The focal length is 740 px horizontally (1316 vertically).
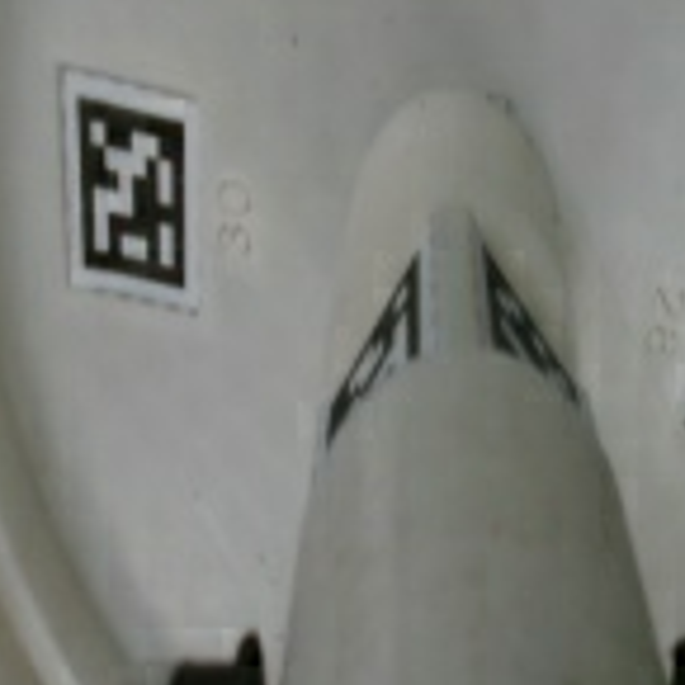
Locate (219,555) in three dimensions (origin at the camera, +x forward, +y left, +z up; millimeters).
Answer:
(170, 27, -27)

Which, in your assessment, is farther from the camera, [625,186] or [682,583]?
[682,583]

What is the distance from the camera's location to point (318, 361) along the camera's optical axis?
15.4 cm

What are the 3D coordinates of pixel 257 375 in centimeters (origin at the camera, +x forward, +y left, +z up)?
(15.7, 1.7, -0.4)

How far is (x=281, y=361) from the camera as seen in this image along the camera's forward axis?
155 mm

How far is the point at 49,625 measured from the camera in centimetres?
17.3

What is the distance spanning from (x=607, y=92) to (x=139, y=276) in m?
0.093

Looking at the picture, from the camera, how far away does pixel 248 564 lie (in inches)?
6.68

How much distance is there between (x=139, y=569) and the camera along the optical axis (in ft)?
0.569

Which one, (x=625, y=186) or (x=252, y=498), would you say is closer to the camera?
(x=625, y=186)

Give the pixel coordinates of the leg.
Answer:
(470,460)

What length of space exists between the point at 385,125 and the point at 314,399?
3.7 centimetres

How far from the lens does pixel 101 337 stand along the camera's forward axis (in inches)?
6.27

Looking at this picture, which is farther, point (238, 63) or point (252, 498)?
point (252, 498)

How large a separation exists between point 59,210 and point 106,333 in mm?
17

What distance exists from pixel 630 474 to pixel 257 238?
8.2cm

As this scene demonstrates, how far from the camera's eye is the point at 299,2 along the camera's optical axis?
5.27 inches

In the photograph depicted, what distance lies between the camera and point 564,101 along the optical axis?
0.133 meters

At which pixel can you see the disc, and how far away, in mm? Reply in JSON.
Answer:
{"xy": [167, 507], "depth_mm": 169}
